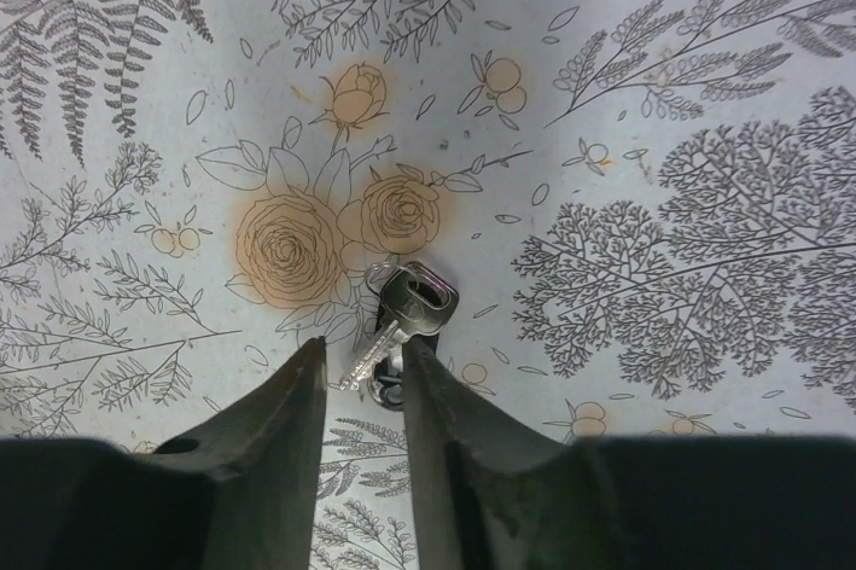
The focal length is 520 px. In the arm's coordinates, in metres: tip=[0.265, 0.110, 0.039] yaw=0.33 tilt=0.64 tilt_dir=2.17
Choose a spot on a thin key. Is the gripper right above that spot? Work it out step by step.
Thin key: pixel (419, 298)
Spot straight below the gripper: (383, 312)
Offset right in the image ≈ 0.013 m
Offset up in the image ≈ 0.006 m
Image right, in the arm's axes = (cos(yaw), sin(yaw)) = (cos(0.33), sin(0.33)) = (0.946, 0.324)
Image up, in the arm's axes = (-sin(yaw), cos(yaw)) = (-0.324, 0.946)
Move = offset right * image right + offset up * image up = 0.013 * (0.946, 0.324) + 0.006 * (-0.324, 0.946) = (0.010, 0.010) m
Target = tip + move = (0.265, 0.110) + (0.010, 0.010) = (0.275, 0.120) m
Length of the move = sqrt(0.010^2 + 0.010^2) = 0.014 m
Lined up (within 0.02 m)? 0.014 < 0.02, so yes
